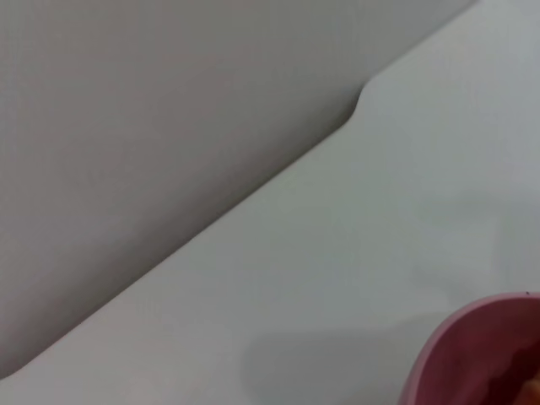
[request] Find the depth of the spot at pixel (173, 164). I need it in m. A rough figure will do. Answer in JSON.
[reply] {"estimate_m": 0.36}
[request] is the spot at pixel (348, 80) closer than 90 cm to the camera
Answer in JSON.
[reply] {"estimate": true}
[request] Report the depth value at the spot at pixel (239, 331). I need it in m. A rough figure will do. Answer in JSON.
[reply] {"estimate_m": 0.33}
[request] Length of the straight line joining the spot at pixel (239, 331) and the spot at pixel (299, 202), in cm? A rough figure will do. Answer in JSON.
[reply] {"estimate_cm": 11}
